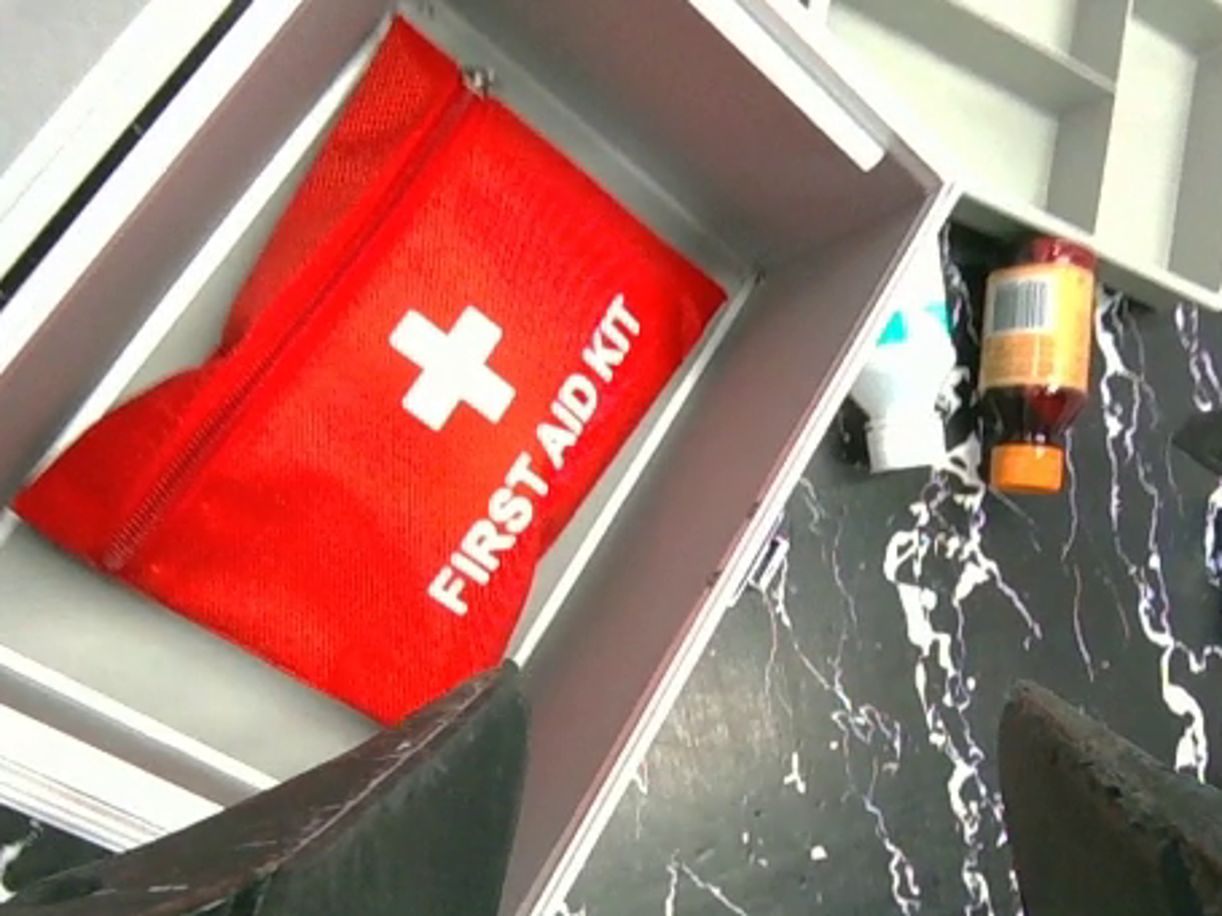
Q: How broad is the pouch located at [457, 329]?
A: ~0.110 metres
Q: Quick check: width of the orange bottle located at [1038, 323]?
A: ~0.044 metres
Q: Which of the white bottle located at [901, 385] and the pouch located at [457, 329] is the camera farther from?
A: the white bottle
Q: Tell me the distance between the camera and the orange bottle located at [1038, 323].
A: ~0.416 metres
Q: Guess the length of the orange bottle located at [1038, 323].
A: ~0.100 metres
